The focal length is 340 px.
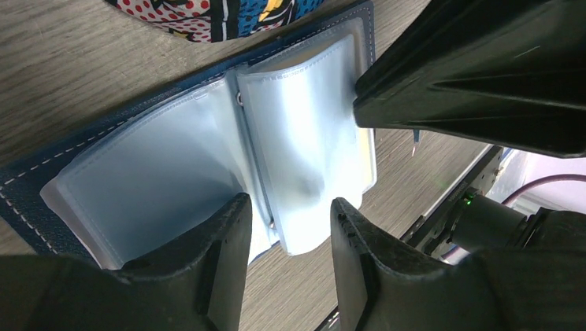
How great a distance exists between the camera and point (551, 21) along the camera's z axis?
85 mm

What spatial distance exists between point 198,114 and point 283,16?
0.043 metres

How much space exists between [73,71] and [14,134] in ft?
0.072

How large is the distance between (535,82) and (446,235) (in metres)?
0.298

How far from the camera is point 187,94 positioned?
4.40 inches

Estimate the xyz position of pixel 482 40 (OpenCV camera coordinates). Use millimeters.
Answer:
(53, -35, 93)

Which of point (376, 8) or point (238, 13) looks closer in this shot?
point (238, 13)

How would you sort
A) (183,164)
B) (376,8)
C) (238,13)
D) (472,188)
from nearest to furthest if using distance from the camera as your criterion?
(238,13), (183,164), (376,8), (472,188)

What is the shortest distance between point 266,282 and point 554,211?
292mm

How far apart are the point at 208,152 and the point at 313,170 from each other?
1.80 inches

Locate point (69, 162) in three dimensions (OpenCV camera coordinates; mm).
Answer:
(-64, -1, 97)

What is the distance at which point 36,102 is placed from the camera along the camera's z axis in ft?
0.289

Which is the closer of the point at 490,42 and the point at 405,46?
the point at 490,42

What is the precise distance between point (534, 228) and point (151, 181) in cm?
36.2

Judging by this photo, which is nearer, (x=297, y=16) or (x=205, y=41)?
(x=205, y=41)

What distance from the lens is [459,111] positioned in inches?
4.91

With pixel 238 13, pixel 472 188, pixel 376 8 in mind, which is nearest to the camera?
pixel 238 13

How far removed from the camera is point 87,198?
0.101m

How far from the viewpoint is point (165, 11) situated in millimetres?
83

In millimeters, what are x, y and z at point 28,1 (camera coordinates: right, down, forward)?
(-62, -39, 79)

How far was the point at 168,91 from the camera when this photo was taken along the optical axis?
0.110 meters

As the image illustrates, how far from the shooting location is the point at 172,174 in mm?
118

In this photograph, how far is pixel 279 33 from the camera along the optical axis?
131 mm
